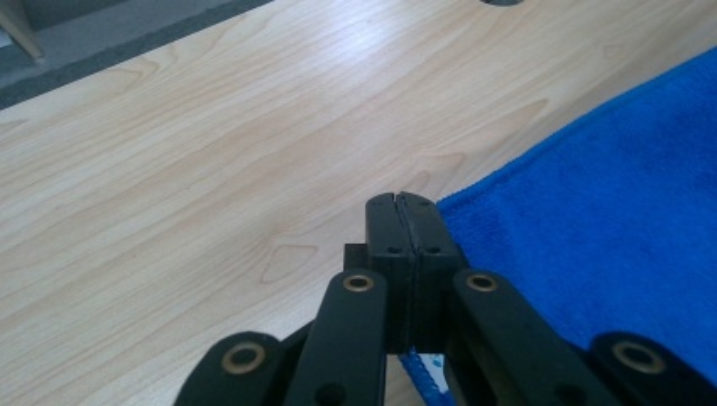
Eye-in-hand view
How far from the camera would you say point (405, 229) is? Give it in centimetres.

Estimated at 9.2 centimetres.

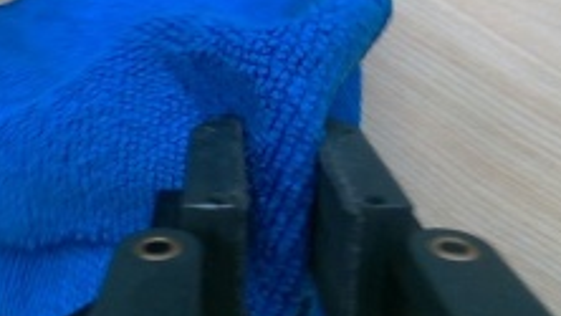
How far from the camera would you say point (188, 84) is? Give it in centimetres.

Estimated at 11.9 centimetres.

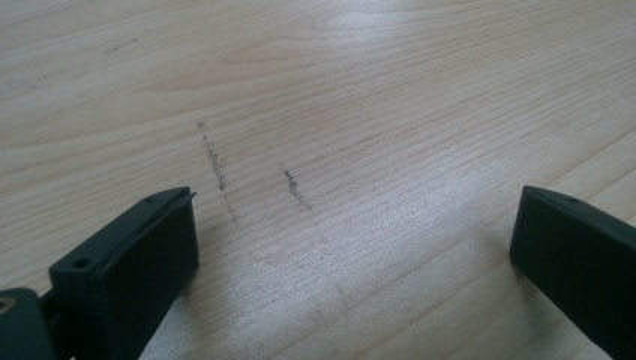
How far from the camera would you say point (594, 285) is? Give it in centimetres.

Estimated at 6.2 centimetres.

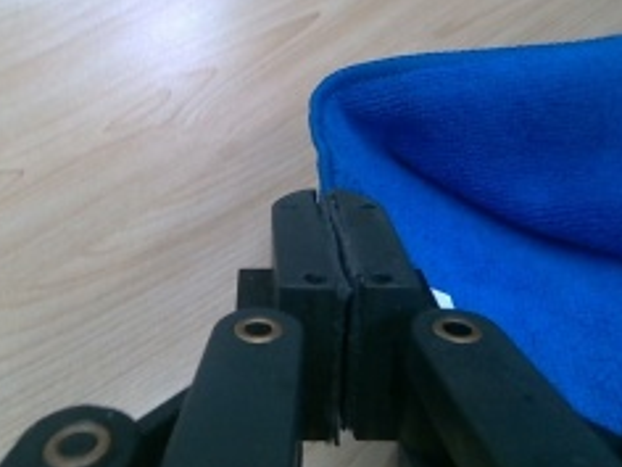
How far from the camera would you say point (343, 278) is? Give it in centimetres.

Estimated at 8.5 centimetres.

